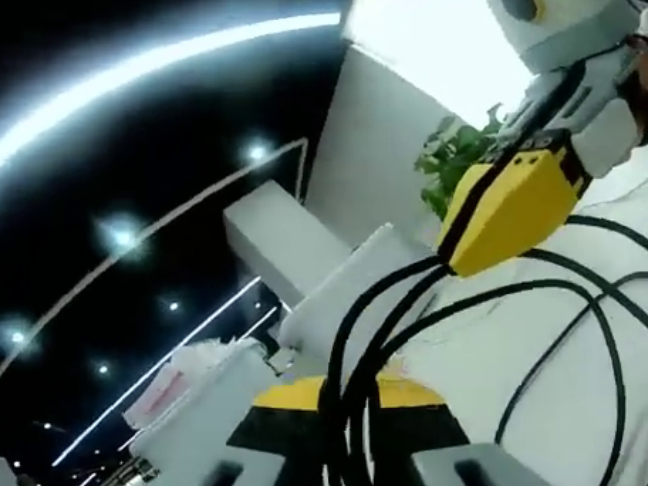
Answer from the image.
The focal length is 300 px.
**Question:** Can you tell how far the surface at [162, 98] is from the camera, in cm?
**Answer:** 192.7 centimetres

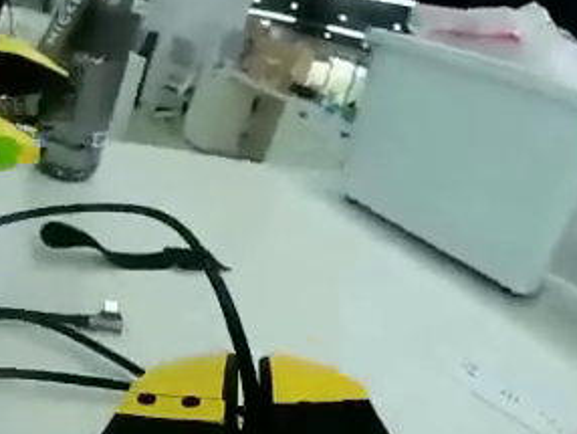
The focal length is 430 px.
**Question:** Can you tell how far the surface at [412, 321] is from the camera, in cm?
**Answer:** 36.2 centimetres

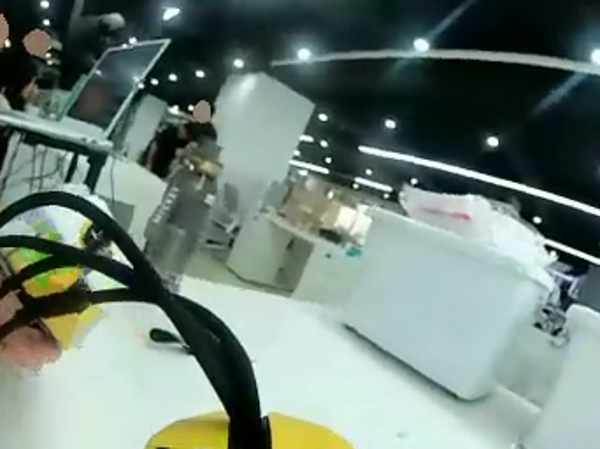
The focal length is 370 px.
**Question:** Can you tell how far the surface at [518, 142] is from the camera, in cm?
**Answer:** 384.2 centimetres

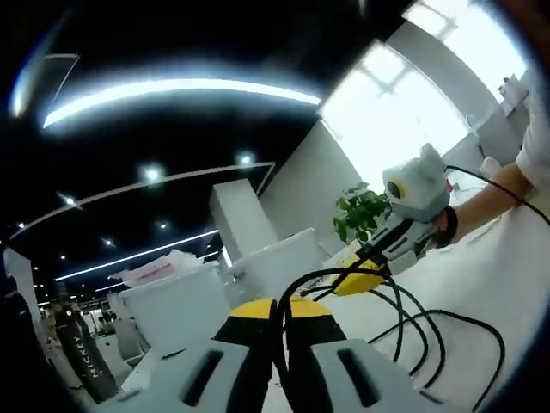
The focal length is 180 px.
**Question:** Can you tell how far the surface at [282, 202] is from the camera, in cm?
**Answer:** 418.8 centimetres

